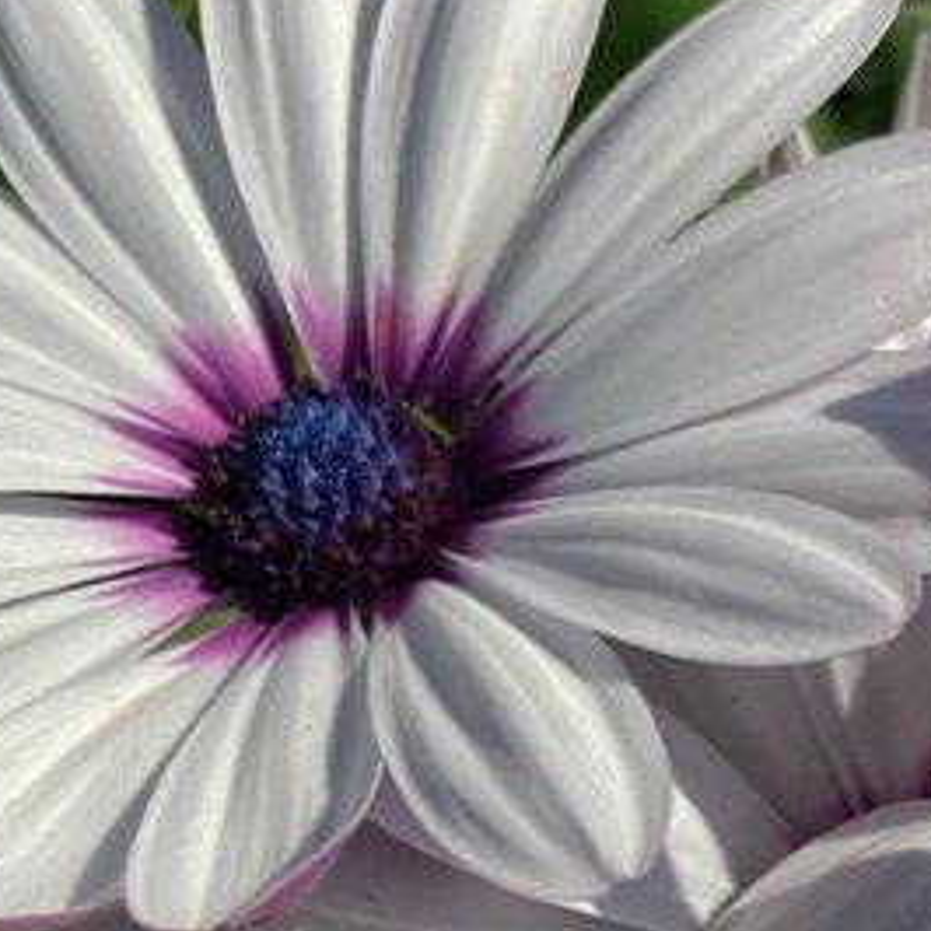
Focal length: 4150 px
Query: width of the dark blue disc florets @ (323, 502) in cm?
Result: About 1.4 centimeters
